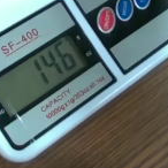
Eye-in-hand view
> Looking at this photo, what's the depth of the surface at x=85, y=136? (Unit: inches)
~8.5 inches
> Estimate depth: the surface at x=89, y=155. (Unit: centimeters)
~21.2 centimeters
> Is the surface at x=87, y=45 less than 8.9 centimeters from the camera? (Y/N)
N
